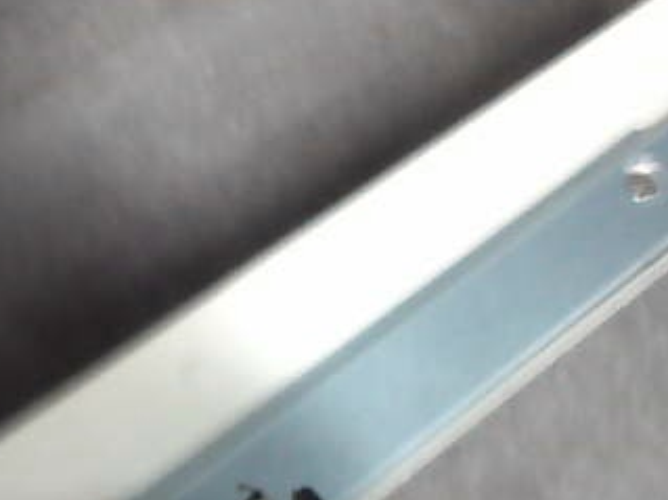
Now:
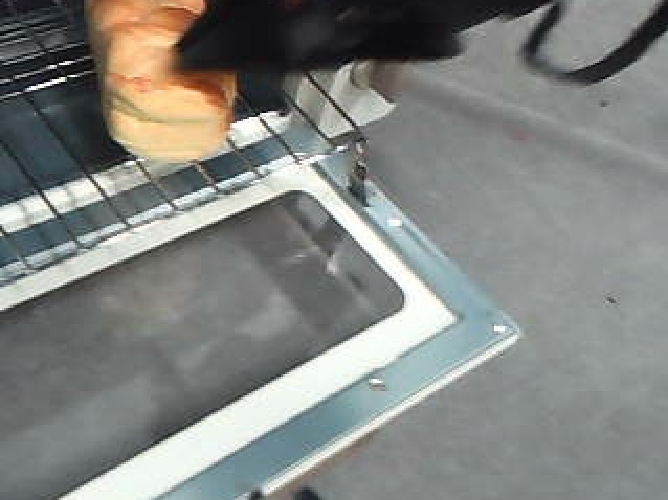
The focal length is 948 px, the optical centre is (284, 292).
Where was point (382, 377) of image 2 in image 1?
[650, 155]
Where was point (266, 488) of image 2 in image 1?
[374, 492]
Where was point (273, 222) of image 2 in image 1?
out of view
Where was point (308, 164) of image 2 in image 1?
out of view
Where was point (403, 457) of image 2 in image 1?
[649, 307]
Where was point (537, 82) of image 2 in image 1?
out of view
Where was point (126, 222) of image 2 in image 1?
out of view
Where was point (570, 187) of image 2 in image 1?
out of view
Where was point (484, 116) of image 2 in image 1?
out of view
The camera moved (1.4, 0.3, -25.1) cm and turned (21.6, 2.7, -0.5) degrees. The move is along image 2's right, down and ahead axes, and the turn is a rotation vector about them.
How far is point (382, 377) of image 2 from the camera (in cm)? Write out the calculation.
Match in image 1: (650, 155)
Lens distortion: small
With the camera's turn undone = (650, 155) rotated by (-21.6, -2.7, 0.5) degrees = (605, 520)
Parallax in x = 605 - 382 = 223 px
Pixels from centre = 605 - 284 = 321 px
Depth = (focal length * move right - pixels from centre * move ahead) / parallax = (948 * 1.4 - 321 * (-25.1)) / 223 = (1327.2 - (-8057.1)) / 223 = 9384.3 / 223 = 42.1 cm
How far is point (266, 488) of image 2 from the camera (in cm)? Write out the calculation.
Match in image 1: (374, 492)
Lens distortion: small
With the camera's turn undone = (374, 492) rotated by (-21.6, -2.7, 0.5) degrees = (336, 919)
Parallax in y = 919 - 488 = 431 px
Pixels from centre = 919 - 292 = 627 px
Depth = (focal length * move down - pixels from centre * move ahead) / parallax = (948 * 0.3 - 627 * (-25.1)) / 431 = (284.4 - (-15737.7)) / 431 = 16022.1 / 431 = 37.2 cm
